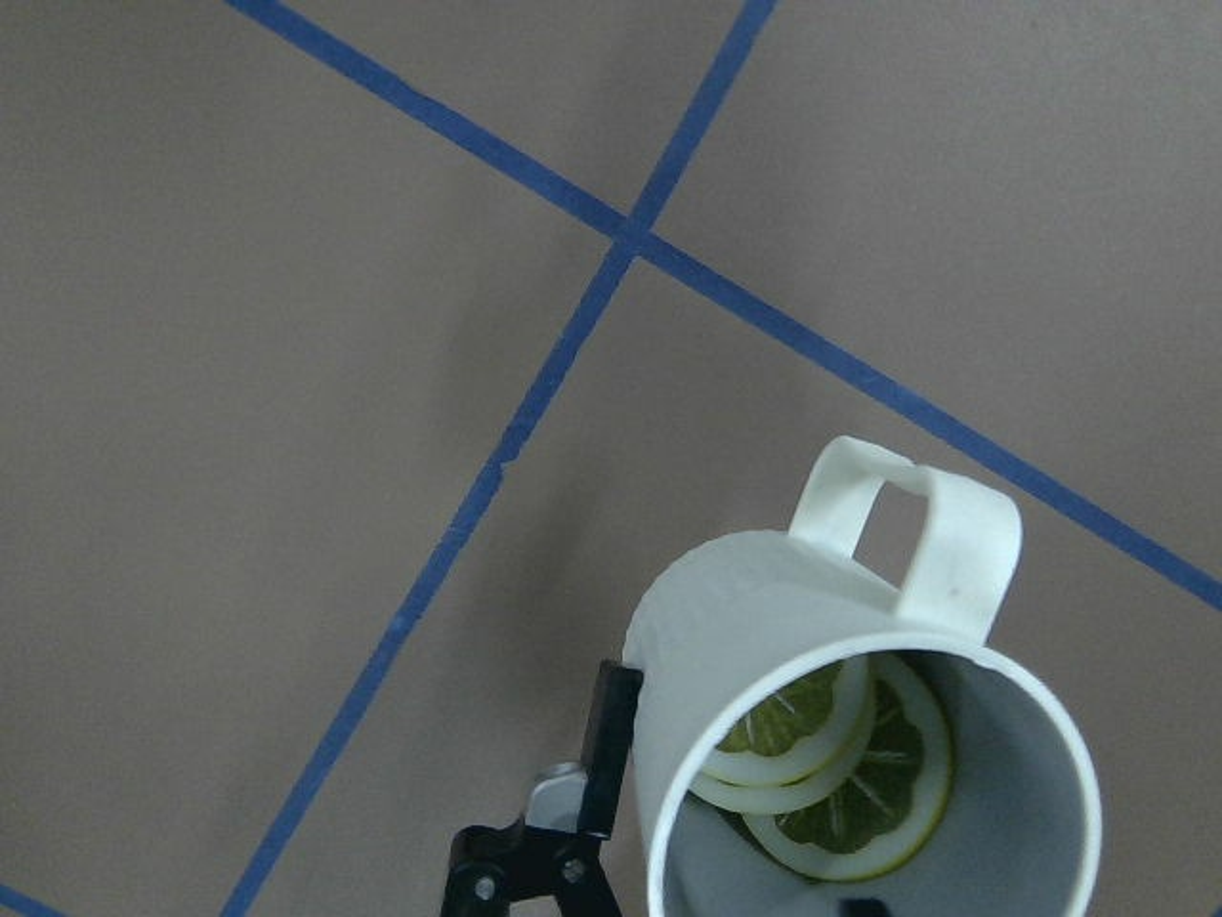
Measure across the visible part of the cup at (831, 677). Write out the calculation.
True size ≈ 7.9 cm
Endpoints: (644, 677), (1035, 677)
Size in the image = 1035 - 644 = 391 px
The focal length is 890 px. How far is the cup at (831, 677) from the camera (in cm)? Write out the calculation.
Depth = focal length × true size / size in the image = 890 × 7.9 / 391 = 18.0 cm
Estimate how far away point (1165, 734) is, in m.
0.388
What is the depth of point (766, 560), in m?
0.212
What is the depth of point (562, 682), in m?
0.380
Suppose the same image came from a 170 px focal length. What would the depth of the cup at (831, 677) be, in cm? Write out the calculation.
Depth = focal length × true size / size in the image = 170 × 7.9 / 391 = 3.4 cm
